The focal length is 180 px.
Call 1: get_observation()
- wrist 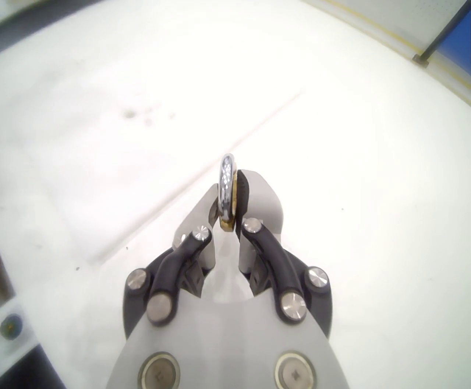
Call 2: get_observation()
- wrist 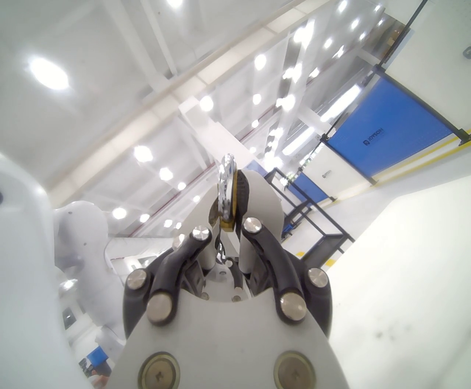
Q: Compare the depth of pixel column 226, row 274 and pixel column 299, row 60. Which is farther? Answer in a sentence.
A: Pixel column 299, row 60 is further away.
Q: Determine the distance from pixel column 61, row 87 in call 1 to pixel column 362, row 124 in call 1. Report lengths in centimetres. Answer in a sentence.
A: I get 39.4 centimetres.
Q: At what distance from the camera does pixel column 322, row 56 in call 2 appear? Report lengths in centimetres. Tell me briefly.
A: Roughly 359.5 centimetres.
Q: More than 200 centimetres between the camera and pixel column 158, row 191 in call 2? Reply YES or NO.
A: YES
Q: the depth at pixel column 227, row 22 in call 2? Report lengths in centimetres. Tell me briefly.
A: Somewhere near 241.9 centimetres.
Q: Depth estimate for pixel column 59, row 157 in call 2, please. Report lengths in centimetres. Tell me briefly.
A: Roughly 226.8 centimetres from the viewpoint.
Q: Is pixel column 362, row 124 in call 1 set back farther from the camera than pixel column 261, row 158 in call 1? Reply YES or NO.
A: YES
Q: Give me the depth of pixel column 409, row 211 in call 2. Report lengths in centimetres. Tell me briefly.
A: Maybe 45.7 centimetres.
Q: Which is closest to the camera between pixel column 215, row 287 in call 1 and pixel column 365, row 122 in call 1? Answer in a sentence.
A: Pixel column 215, row 287 in call 1 is closest.
